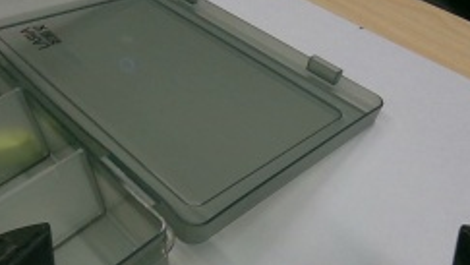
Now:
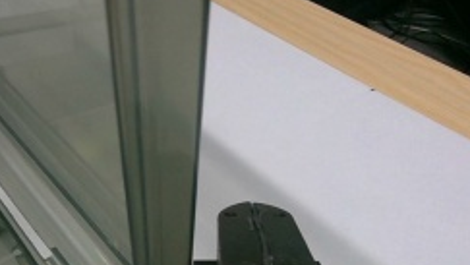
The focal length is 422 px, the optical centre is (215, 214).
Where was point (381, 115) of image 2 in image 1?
[369, 49]
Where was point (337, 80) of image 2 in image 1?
[330, 20]
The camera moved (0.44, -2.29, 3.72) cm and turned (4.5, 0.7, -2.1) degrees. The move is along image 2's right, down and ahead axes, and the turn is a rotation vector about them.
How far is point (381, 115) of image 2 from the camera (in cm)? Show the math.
Match in image 1: (369, 49)
Lens distortion: small
Without the rotation = (369, 49) rotated by (-4.5, -0.7, 2.1) degrees = (364, 92)
Shift in y = 92 - 115 = -23 px
Pixels from centre = 92 - 214 = -122 px
Depth = (focal length * move down - pixels from centre * move ahead) / shift = (422 * (-2.29) - (-122) * 3.72) / (-23) = (-966.38 - (-453.84)) / (-23) = -512.54 / (-23) = 22.3 cm
